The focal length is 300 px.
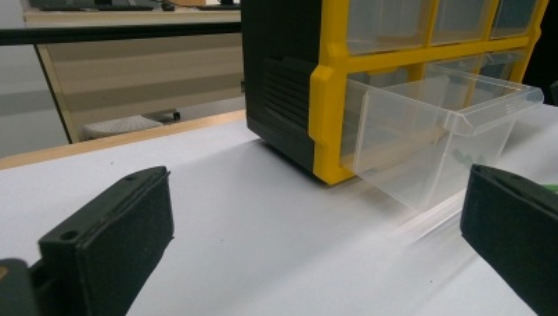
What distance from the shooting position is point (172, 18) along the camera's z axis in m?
1.043

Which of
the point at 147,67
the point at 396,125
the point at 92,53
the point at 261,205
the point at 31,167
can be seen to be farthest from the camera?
the point at 147,67

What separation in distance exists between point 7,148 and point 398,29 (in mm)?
1323

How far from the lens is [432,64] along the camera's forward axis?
1.012 feet

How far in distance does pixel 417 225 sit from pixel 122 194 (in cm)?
23.2

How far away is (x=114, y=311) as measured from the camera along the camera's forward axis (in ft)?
0.213

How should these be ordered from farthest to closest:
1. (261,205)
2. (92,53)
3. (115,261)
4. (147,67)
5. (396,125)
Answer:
1. (147,67)
2. (92,53)
3. (261,205)
4. (396,125)
5. (115,261)

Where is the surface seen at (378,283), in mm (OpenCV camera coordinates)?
(65, 82, 194)

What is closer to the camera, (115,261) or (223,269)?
(115,261)

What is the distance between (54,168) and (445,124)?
37.2 centimetres

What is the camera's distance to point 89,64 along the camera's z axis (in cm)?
107.4

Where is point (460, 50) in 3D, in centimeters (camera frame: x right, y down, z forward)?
(20.0, -11.8, 32.5)

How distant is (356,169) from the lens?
0.261m

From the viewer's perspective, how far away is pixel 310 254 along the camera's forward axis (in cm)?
21.7

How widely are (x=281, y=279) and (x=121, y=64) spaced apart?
1.182 metres

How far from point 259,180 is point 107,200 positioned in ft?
0.776

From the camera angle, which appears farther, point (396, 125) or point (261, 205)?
point (261, 205)

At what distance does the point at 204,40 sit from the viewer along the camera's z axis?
4.095ft

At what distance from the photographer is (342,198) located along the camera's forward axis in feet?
0.909

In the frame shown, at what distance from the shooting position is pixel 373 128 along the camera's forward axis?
0.768 feet

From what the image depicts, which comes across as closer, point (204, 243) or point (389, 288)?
point (389, 288)

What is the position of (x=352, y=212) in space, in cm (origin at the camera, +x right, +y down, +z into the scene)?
(6.4, 4.7, 25.9)

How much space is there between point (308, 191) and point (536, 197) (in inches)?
8.90
